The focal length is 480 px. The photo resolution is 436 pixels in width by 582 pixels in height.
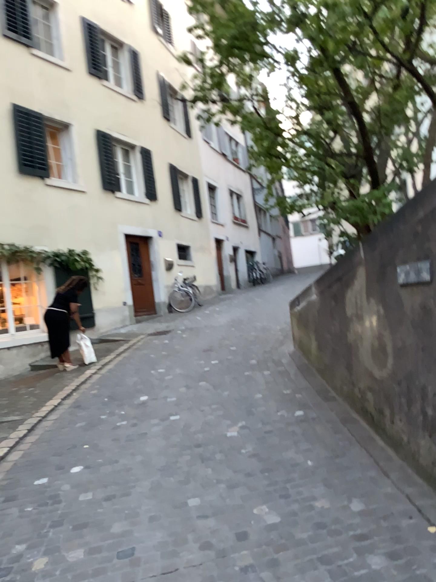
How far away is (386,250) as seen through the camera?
10.4ft

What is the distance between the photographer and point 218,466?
3.47 m

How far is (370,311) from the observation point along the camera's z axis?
11.8 ft

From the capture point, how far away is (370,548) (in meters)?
2.31

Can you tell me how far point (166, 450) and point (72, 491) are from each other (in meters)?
0.79

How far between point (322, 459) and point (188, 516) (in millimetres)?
1024

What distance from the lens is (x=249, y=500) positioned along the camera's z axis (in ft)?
9.64

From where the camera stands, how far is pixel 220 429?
416 centimetres

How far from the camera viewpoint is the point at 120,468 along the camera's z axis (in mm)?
3686

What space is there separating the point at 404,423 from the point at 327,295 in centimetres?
188

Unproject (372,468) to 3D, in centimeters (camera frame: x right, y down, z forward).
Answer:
(100, 118, 308)

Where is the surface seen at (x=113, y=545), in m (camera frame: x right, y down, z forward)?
(-0.57, 1.44, 2.65)

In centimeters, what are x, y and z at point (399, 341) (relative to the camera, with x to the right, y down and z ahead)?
(117, 36, 308)

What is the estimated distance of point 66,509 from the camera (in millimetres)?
3170

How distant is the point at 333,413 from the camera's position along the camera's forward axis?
4.08 metres
